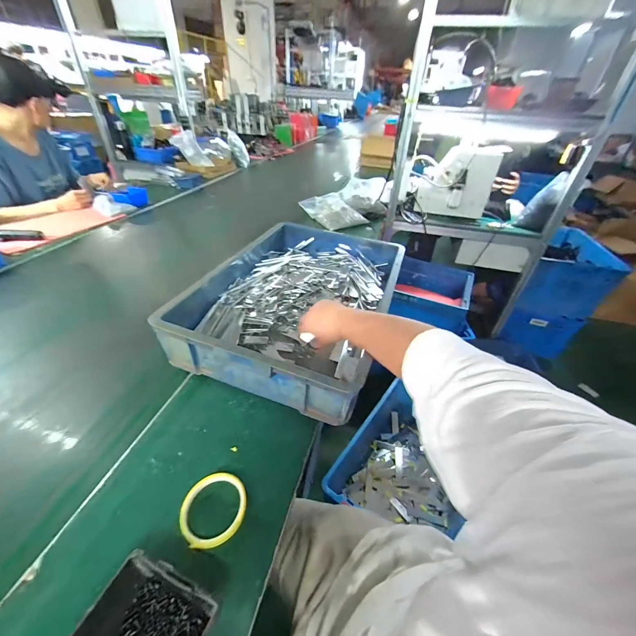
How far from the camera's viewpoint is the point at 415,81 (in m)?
1.188

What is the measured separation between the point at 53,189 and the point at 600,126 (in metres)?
2.418

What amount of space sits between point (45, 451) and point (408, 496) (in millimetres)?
1093

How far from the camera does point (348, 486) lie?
44.92 inches

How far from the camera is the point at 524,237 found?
1.432m

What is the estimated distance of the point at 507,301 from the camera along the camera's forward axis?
1771 millimetres

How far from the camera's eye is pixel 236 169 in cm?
228.1

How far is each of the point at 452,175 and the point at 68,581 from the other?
1.759 m

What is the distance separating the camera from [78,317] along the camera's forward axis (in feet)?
2.769

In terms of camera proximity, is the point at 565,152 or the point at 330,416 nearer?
the point at 330,416

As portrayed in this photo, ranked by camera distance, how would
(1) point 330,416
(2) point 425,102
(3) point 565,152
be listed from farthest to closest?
1. (2) point 425,102
2. (3) point 565,152
3. (1) point 330,416

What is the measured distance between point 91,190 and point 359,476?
1735mm

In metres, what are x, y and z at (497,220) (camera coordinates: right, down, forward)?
(0.877, -0.477, 1.434)

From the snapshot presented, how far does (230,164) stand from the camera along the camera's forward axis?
2222 millimetres

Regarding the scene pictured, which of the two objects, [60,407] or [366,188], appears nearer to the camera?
[60,407]

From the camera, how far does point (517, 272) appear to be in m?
1.564

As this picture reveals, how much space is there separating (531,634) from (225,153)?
2.601 metres

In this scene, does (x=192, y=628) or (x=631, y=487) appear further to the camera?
(x=192, y=628)

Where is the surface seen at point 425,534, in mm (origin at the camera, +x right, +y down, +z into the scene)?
(175, 354, 479)

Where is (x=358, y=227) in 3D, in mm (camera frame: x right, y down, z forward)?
(188, -417, 1355)

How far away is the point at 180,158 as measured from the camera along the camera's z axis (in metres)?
2.310

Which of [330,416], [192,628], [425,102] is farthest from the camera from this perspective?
[425,102]

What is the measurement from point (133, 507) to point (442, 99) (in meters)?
1.818
